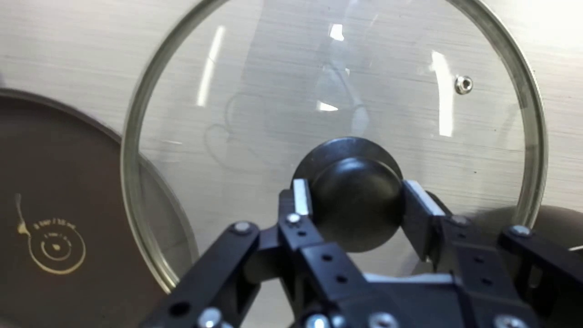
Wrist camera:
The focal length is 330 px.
Length of the straight line joining the spot at (292, 85) and the spot at (464, 212) (centimeters)? Round it. Say it as you would aloud.
twenty-two centimetres

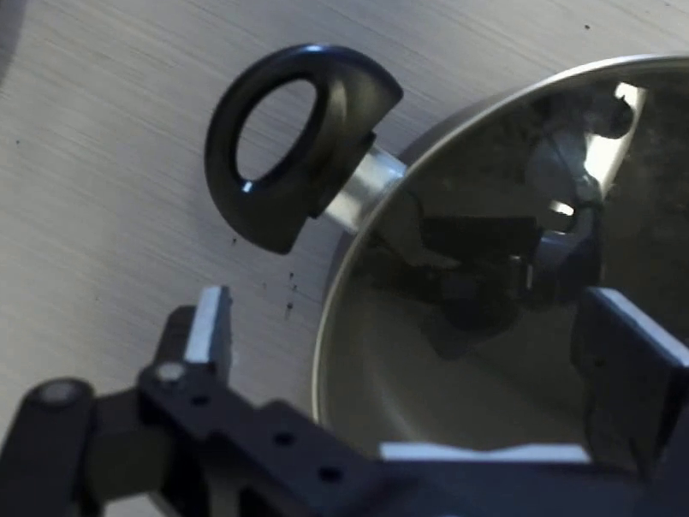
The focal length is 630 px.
Length of the straight line joining the spot at (324, 72) and the spot at (180, 192) (centimeters)? Round it. Say it as you would aloud.
fifteen centimetres

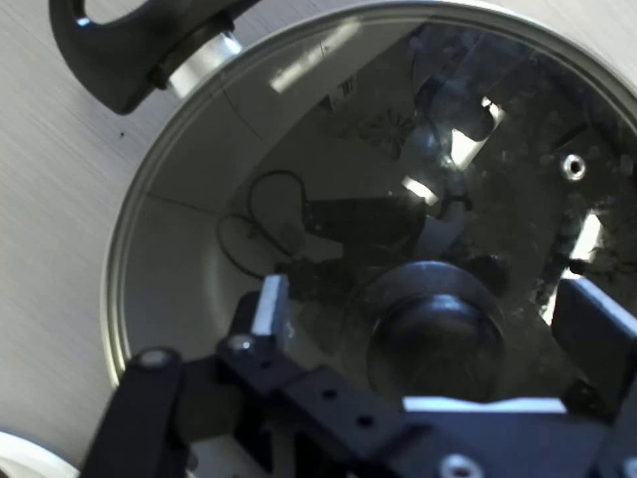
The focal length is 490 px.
Length of the straight line joining the spot at (15, 141) and the spot at (228, 401) (centimeters)? Round it. Say it as you would aloud.
twenty-seven centimetres

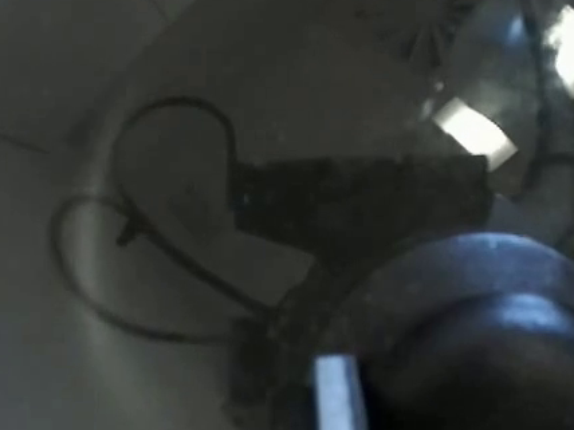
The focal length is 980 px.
Length of the straight line joining the spot at (452, 399) and the spot at (569, 280) (centimeters)? Round it. Say it as you would aloud.
three centimetres

